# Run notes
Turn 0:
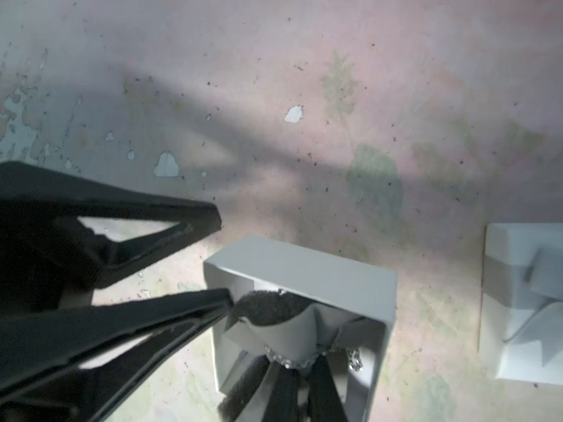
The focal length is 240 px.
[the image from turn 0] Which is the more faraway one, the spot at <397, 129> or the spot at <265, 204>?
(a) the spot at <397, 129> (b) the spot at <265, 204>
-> b
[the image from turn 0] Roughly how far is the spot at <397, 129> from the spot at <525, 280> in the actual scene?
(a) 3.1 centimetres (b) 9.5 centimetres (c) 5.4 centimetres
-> b
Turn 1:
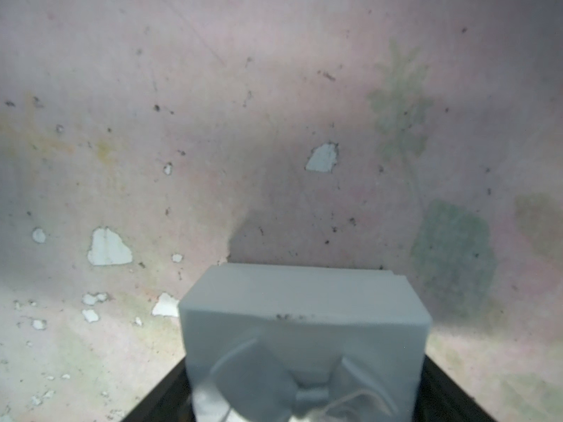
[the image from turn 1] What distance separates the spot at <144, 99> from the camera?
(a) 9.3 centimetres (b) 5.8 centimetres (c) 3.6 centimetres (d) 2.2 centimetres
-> a
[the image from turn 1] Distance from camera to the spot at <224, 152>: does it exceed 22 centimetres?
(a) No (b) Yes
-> a
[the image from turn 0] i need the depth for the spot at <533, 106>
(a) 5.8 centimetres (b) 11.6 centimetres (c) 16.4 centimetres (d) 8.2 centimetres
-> b
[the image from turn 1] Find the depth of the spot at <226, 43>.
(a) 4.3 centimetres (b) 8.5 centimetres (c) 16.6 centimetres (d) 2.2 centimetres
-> b
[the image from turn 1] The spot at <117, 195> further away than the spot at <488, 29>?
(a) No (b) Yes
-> b
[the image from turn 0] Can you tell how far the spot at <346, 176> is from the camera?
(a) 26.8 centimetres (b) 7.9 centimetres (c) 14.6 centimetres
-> c
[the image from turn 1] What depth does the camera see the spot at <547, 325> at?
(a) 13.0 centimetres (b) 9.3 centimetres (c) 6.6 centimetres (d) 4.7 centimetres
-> b
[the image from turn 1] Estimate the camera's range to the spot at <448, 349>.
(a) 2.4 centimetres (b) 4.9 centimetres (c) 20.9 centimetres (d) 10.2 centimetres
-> d
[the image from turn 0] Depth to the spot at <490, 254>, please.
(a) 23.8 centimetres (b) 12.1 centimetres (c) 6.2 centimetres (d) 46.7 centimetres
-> b
